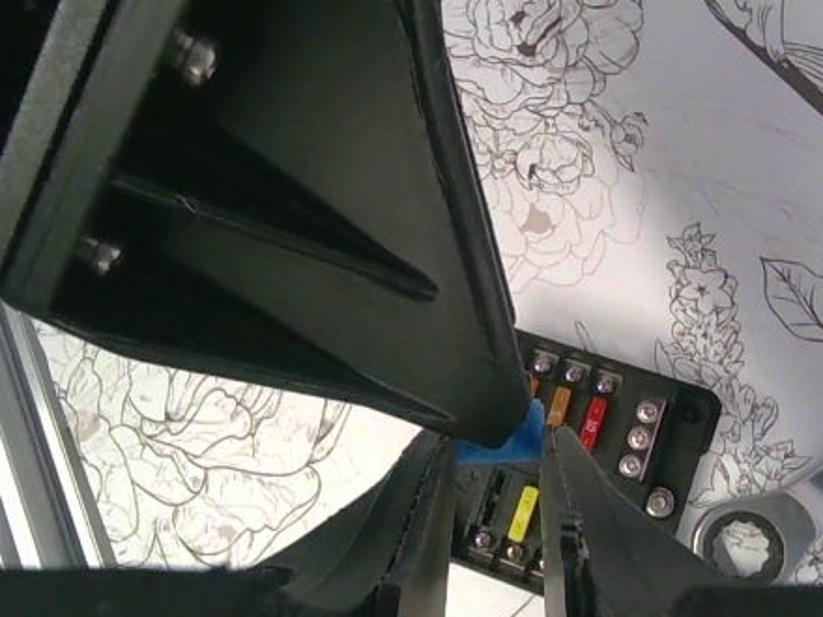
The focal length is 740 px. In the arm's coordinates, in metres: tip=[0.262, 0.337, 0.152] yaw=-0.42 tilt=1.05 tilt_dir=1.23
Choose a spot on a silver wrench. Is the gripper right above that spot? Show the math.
Silver wrench: pixel (792, 515)
Where the gripper would land: (477, 444)
Error right in the image ≈ 0.091 m
Error up in the image ≈ -0.019 m
Image right, in the arm's axes = (cos(yaw), sin(yaw)) = (cos(-0.42), sin(-0.42)) = (0.913, -0.408)
Image up, in the arm's axes = (-sin(yaw), cos(yaw)) = (0.408, 0.913)
Move = error right * image right + error up * image up = 0.091 * (0.913, -0.408) + (-0.019) * (0.408, 0.913) = (0.075, -0.054) m
Target = tip + move = (0.262, 0.337) + (0.075, -0.054) = (0.337, 0.283) m
Distance to move = sqrt(0.075^2 + (-0.054)^2) = 0.092 m
Lined up (within 0.02 m)? 0.092 >= 0.02, so no
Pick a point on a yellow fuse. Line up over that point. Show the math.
Yellow fuse: pixel (526, 511)
Where the gripper would land: (477, 444)
Error right in the image ≈ -0.003 m
Error up in the image ≈ -0.017 m
Image right, in the arm's axes = (cos(yaw), sin(yaw)) = (cos(-0.42), sin(-0.42)) = (0.913, -0.408)
Image up, in the arm's axes = (-sin(yaw), cos(yaw)) = (0.408, 0.913)
Move = error right * image right + error up * image up = -0.003 * (0.913, -0.408) + (-0.017) * (0.408, 0.913) = (-0.010, -0.014) m
Target = tip + move = (0.262, 0.337) + (-0.010, -0.014) = (0.252, 0.323) m
Distance to move = sqrt((-0.010)^2 + (-0.014)^2) = 0.017 m
Lined up before moving (within 0.02 m)? 0.017 < 0.02, so yes
